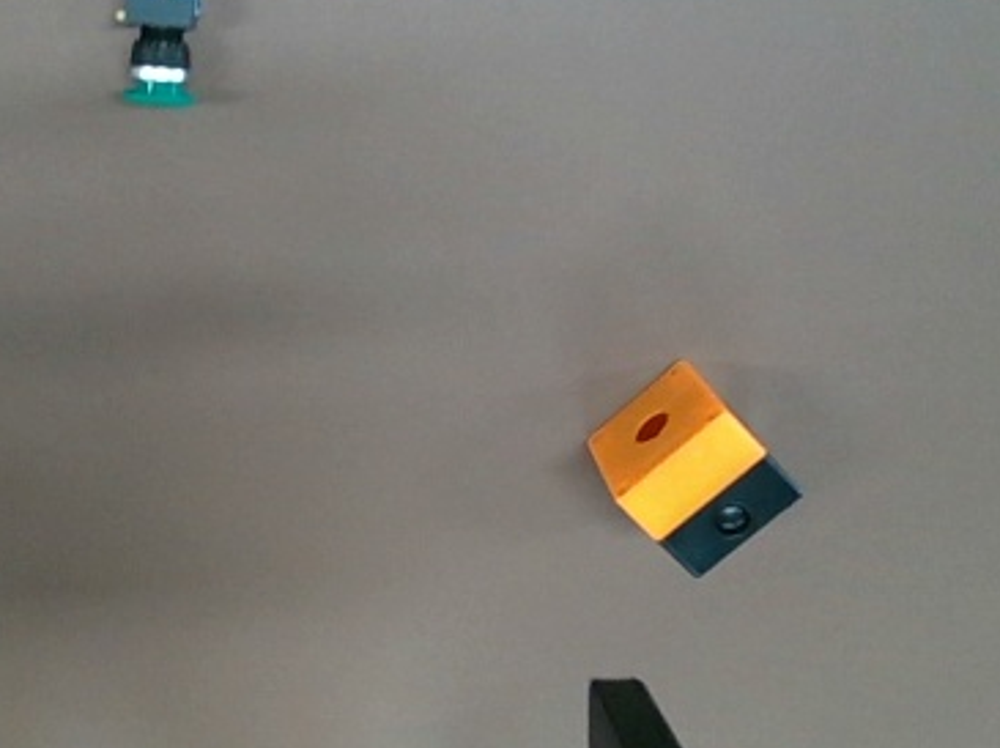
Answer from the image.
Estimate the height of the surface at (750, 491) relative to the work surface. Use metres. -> about 0.074 metres
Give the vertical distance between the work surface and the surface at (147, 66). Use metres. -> about 0.025 metres
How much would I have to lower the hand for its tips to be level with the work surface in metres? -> about 0.417 metres
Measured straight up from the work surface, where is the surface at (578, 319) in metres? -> about 0.000 metres
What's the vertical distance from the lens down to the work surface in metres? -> about 0.554 metres
